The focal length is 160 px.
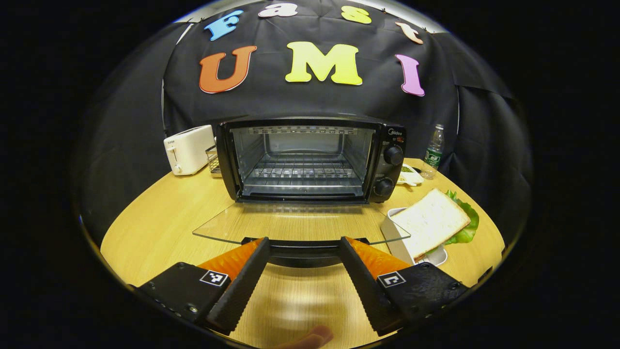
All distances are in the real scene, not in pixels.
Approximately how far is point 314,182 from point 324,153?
18.0cm

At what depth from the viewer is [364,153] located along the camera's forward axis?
0.26 meters

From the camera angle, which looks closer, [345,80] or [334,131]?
[334,131]

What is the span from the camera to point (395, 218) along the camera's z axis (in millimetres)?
209

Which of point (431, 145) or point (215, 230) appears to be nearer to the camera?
point (215, 230)

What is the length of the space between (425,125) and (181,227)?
1.00 meters

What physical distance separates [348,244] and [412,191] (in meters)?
0.32

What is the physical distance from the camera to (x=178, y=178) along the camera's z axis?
38.4 centimetres

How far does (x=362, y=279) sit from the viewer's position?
0.08 metres

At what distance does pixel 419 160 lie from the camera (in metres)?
0.55

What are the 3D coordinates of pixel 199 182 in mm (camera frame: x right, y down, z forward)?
(-307, 14, 361)

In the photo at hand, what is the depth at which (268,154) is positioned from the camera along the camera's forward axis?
1.421 feet

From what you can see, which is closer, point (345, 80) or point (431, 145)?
point (431, 145)

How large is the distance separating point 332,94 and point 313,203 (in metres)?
0.50

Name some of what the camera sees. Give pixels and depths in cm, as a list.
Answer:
- dark door handle (301,248): 13.8 cm

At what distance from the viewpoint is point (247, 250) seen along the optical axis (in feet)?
0.37

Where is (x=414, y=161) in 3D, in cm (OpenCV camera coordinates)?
(44.2, -8.0, 53.1)

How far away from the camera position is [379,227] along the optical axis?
24.2cm
